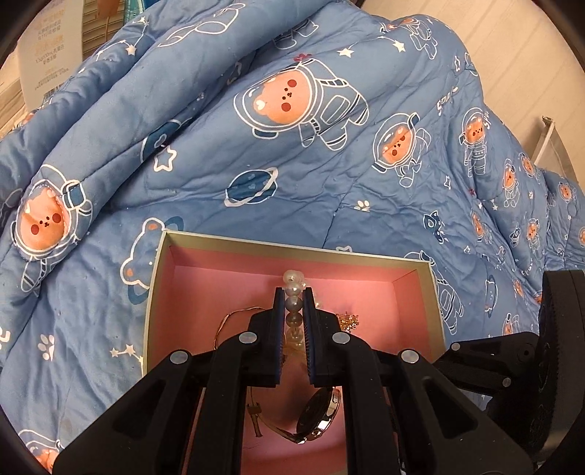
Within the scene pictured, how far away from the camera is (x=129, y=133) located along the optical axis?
103 mm

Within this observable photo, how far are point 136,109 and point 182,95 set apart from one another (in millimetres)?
33

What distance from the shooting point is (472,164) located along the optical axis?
11.73 inches

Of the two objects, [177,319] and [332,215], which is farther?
[332,215]

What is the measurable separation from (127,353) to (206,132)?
163 mm

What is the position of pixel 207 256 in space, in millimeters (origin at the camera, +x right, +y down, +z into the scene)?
(-53, 13, 132)

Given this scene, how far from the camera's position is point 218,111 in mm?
144

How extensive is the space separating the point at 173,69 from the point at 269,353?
0.166 m

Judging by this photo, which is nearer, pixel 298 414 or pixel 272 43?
pixel 298 414

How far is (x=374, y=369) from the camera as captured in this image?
0.061 m

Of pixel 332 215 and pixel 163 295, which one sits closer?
pixel 163 295

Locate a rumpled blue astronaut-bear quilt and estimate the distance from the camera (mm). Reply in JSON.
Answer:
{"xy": [293, 175], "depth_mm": 204}

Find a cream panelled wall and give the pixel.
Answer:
(494, 44)

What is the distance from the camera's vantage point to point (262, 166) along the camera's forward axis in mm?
184

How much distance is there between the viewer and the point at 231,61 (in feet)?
0.414

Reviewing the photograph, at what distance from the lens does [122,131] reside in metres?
0.099

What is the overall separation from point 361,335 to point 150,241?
179 millimetres

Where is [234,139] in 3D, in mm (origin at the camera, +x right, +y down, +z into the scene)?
(-42, -72, 153)

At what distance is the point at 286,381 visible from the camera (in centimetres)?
13.0
